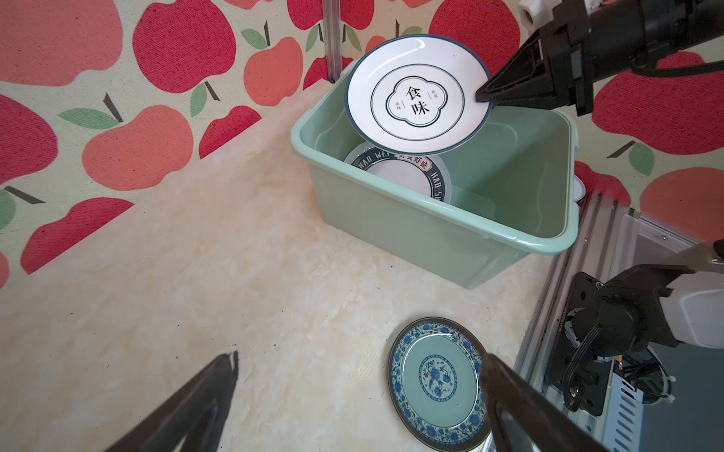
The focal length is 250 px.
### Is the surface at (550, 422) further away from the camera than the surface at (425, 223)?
Nope.

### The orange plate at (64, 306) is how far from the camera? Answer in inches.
No orange plate in view.

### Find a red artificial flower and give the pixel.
Not in view.

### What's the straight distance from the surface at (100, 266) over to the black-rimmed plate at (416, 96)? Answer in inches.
22.8 in.

